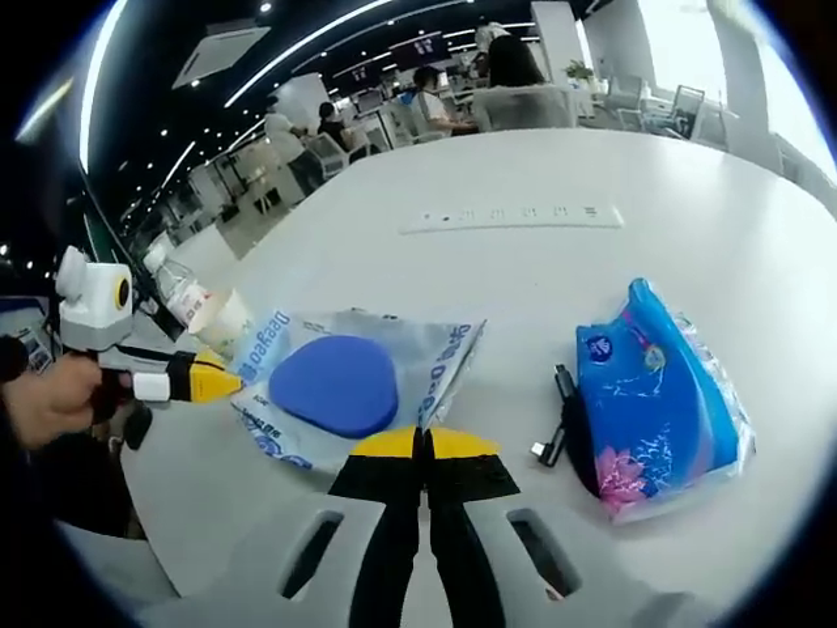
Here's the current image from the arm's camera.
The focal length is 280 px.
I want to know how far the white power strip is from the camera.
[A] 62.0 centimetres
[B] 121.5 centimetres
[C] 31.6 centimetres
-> [C] 31.6 centimetres
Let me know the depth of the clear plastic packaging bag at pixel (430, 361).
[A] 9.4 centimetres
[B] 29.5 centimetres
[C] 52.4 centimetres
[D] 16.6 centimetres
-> [D] 16.6 centimetres
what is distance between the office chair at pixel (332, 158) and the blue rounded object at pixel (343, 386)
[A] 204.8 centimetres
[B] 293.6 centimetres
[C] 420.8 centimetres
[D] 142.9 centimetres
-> [B] 293.6 centimetres
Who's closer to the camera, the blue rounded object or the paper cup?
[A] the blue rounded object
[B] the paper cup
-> [A] the blue rounded object
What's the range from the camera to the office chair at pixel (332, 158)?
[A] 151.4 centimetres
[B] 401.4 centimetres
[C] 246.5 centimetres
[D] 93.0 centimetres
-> [C] 246.5 centimetres
